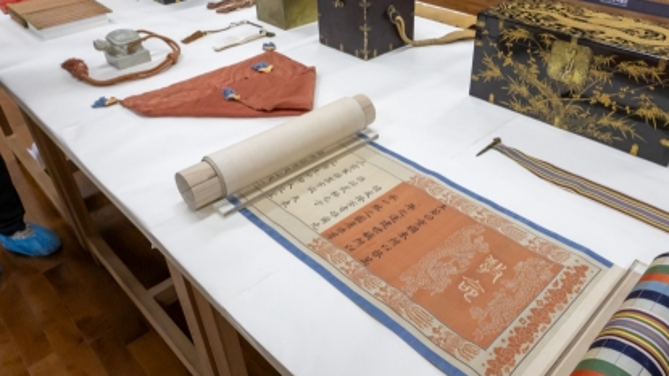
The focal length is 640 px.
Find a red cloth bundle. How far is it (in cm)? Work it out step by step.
Pixel: (236, 92)
Edge pixels: (123, 105), (316, 81)
Span in pixels = √((316 - 123)² + (105 - 81)²) = 194 px
Physical span ≈ 42.9 cm
Distance from the camera = focal length × physical span / span in pixels = 640 × 42.9 / 194 = 141.5 cm
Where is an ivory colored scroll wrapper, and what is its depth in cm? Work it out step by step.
Pixel: (273, 150)
Edge pixels: (181, 192), (373, 104)
Span in pixels = √((373 - 181)² + (192 - 104)²) = 211 px
Physical span ≈ 36.8 cm
Distance from the camera = focal length × physical span / span in pixels = 640 × 36.8 / 211 = 111.6 cm
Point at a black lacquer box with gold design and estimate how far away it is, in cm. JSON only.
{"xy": [600, 73], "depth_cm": 118.6}
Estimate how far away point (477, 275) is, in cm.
93.0
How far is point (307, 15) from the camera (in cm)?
182.2
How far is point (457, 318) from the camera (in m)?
0.865
